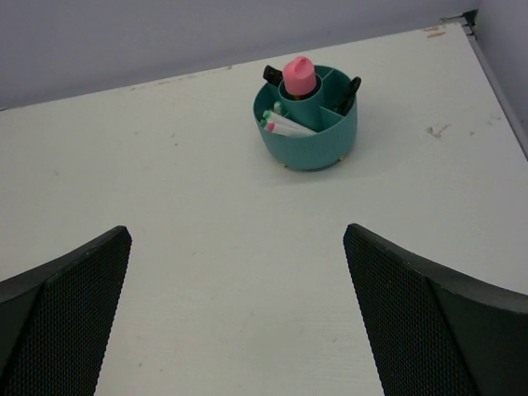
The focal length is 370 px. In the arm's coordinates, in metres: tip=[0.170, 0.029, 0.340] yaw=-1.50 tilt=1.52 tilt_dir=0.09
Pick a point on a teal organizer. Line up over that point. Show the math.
Teal organizer: at (309, 143)
Going straight down, the gripper lands at: (327, 364)
Error right in the image ≈ 0.019 m (measured in the arm's xy plane; from this camera angle, the point appears left of the landing spot)
Error up in the image ≈ 0.260 m
Image right, in the arm's axes = (cos(yaw), sin(yaw)) = (cos(-1.50), sin(-1.50)) = (0.071, -0.997)
Image up, in the arm's axes = (-sin(yaw), cos(yaw)) = (0.997, 0.071)
Move = error right · image right + error up · image up = 0.019 · (0.071, -0.997) + 0.260 · (0.997, 0.071) = (0.261, 0.000) m
Goal = tip + move = (0.170, 0.029) + (0.261, 0.000) = (0.431, 0.029) m
Length of the move = √(0.261² + 0.000²) = 0.261 m
Lined up to begin with (within 0.02 m)? 0.261 ≥ 0.02, so no
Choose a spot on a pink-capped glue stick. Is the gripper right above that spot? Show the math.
Pink-capped glue stick: at (298, 75)
Going straight down, the gripper lands at: (327, 364)
Error right in the image ≈ 0.021 m (measured in the arm's xy plane; from this camera angle, the point appears left of the landing spot)
Error up in the image ≈ 0.315 m
Image right, in the arm's axes = (cos(yaw), sin(yaw)) = (cos(-1.50), sin(-1.50)) = (0.071, -0.997)
Image up, in the arm's axes = (-sin(yaw), cos(yaw)) = (0.997, 0.071)
Move = error right · image right + error up · image up = 0.021 · (0.071, -0.997) + 0.315 · (0.997, 0.071) = (0.316, 0.001) m
Goal = tip + move = (0.170, 0.029) + (0.316, 0.001) = (0.486, 0.030) m
Length of the move = √(0.316² + 0.001²) = 0.316 m
Lined up (within 0.02 m)? 0.316 ≥ 0.02, so no
